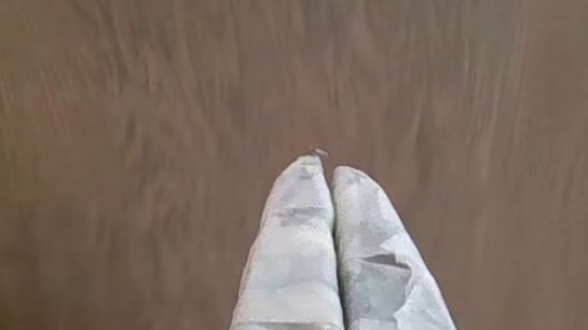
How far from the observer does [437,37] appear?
0.729 m

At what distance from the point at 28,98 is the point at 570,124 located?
558 millimetres

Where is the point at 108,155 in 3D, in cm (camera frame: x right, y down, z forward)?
(-17.7, -0.8, 66.1)

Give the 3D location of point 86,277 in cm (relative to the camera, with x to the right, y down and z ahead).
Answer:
(-20.1, 10.9, 66.0)

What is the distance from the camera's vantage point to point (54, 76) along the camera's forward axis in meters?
0.648

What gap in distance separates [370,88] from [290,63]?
8.6 cm

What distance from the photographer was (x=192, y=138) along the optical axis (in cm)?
67.8

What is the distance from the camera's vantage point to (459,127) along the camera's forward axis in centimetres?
74.2

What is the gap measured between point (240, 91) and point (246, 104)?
1.4cm

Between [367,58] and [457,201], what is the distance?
0.588 feet

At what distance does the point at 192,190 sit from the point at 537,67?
38.5 centimetres

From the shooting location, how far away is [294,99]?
0.699 meters

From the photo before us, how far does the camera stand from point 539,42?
0.756 meters

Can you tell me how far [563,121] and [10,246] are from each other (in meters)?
0.584

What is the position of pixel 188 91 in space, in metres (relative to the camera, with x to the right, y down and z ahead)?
(-0.102, -0.070, 0.675)

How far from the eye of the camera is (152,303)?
0.675 m

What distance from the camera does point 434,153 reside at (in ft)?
2.421

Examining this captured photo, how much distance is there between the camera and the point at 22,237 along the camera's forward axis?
25.44 inches
